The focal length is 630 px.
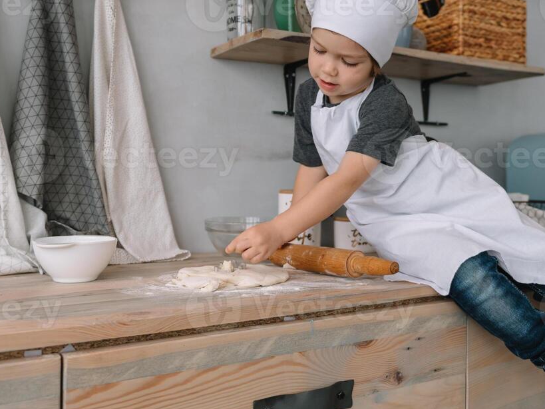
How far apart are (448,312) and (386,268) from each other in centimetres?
14

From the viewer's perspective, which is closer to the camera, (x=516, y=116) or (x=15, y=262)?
(x=15, y=262)

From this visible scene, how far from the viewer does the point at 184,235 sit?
1520 mm

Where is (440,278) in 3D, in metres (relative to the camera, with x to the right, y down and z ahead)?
(0.29, 0.13, 1.11)

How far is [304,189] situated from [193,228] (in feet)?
1.03

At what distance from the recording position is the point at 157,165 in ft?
4.69

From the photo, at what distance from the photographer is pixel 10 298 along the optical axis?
916 mm

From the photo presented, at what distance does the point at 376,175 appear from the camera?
127 cm

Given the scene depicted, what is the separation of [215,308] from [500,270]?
0.62 m

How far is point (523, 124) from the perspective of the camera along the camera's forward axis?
86.0 inches

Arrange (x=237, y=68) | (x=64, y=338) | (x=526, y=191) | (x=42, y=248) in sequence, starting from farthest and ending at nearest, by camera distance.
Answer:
(x=526, y=191)
(x=237, y=68)
(x=42, y=248)
(x=64, y=338)

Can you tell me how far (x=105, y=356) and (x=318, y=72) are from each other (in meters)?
0.68

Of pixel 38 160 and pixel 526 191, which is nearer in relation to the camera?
pixel 38 160

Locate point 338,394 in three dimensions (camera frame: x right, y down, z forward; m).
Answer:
(0.10, 0.29, 0.98)

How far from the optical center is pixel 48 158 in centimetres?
127

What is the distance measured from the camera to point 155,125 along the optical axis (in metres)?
1.47

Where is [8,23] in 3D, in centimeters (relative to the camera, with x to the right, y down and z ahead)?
(-55, -37, 129)

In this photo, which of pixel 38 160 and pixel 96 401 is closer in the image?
pixel 96 401

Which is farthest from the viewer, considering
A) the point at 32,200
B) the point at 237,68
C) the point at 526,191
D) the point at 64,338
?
the point at 526,191

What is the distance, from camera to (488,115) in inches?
81.6

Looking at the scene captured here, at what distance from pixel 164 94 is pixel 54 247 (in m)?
0.57

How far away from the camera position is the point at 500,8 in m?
1.73

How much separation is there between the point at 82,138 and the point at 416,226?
2.23 feet
